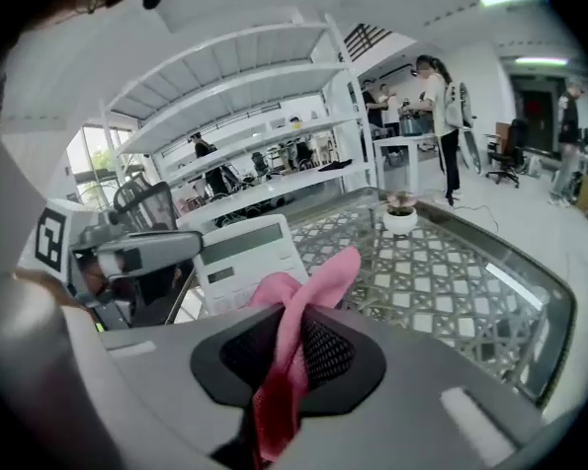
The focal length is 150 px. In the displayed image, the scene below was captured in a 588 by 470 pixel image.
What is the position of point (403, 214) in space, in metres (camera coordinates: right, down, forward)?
(0.199, -0.036, 0.233)

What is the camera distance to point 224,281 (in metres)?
0.144

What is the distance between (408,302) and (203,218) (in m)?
1.252

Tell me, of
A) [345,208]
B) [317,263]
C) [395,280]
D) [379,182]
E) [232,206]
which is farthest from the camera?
[379,182]

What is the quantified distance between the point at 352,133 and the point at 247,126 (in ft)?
20.854

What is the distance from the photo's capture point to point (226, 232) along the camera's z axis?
0.150 meters

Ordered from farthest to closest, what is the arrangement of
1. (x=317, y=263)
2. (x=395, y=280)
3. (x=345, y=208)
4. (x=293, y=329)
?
(x=345, y=208) → (x=317, y=263) → (x=395, y=280) → (x=293, y=329)

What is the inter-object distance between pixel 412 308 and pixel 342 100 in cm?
186.8

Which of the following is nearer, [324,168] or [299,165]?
[324,168]

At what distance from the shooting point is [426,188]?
1.721m

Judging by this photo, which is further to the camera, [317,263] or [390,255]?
[317,263]

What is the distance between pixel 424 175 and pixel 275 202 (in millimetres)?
2487

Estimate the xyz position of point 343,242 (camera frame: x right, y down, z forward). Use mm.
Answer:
(107, 16, 315)

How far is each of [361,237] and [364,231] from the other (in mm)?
23

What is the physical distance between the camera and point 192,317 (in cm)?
24.1

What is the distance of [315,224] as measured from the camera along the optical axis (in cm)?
41.9

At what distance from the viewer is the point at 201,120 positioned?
1032mm

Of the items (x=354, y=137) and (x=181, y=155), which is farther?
(x=181, y=155)

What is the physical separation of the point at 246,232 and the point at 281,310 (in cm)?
8.9

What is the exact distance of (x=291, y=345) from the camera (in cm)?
9.1

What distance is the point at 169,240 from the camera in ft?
0.376

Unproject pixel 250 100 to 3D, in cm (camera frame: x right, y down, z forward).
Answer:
(-38.6, -119.5, 101.7)

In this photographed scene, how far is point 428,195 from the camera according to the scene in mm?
1548
